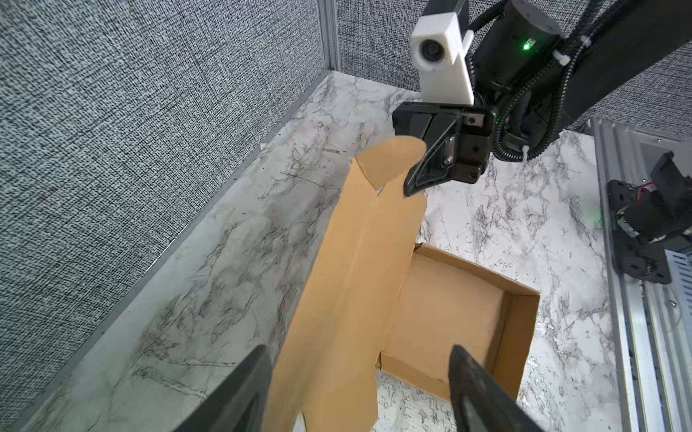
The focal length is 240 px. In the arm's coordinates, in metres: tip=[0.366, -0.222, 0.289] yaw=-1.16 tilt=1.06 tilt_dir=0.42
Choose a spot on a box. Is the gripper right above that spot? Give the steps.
Box: at (419, 290)
Where the gripper would land: (357, 382)
Error right in the picture ≈ 0.093 m
Error up in the picture ≈ 0.109 m
Picture right, in the arm's axes = (cos(yaw), sin(yaw)) = (cos(-1.16), sin(-1.16)) = (0.399, -0.917)
Picture up, in the arm's axes = (-sin(yaw), cos(yaw)) = (0.917, 0.399)
Move = error right × picture right + error up × picture up = 0.093 × (0.399, -0.917) + 0.109 × (0.917, 0.399) = (0.137, -0.042) m
Goal = tip + move = (0.366, -0.222) + (0.137, -0.042) = (0.503, -0.264) m
Length of the move = √(0.137² + (-0.042)²) = 0.143 m
Lined up (within 0.02 m)? 0.143 ≥ 0.02, so no
